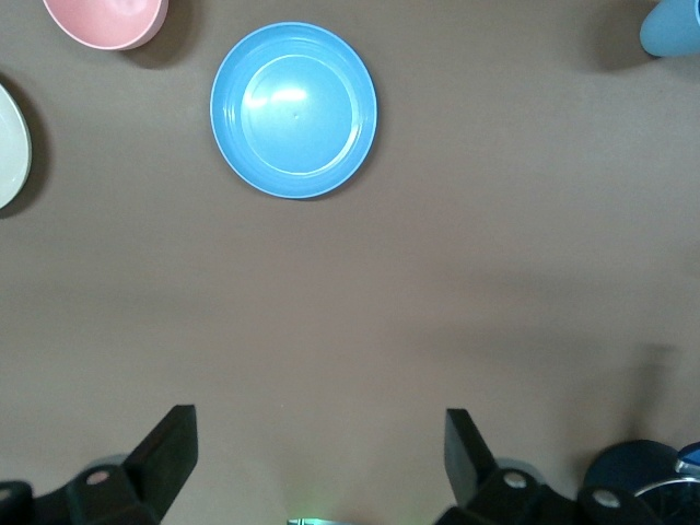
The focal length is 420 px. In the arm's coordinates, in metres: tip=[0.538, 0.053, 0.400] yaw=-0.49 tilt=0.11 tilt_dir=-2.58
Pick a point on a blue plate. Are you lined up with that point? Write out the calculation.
Blue plate: pixel (292, 92)
Going straight down, the gripper lands at: (357, 245)
Error right in the picture: about -0.077 m
Error up in the picture: about 0.190 m
Picture right, in the arm's axes = (cos(yaw), sin(yaw)) = (cos(-0.49), sin(-0.49)) = (0.882, -0.471)
Picture up, in the arm's axes = (-sin(yaw), cos(yaw)) = (0.471, 0.882)
Move = error right * picture right + error up * picture up = -0.077 * (0.882, -0.471) + 0.190 * (0.471, 0.882) = (0.022, 0.204) m
Target = tip + move = (0.538, 0.053) + (0.022, 0.204) = (0.560, 0.257) m
Distance to move = sqrt(0.022^2 + 0.204^2) = 0.205 m
Lined up (within 0.02 m)? 0.205 >= 0.02, so no
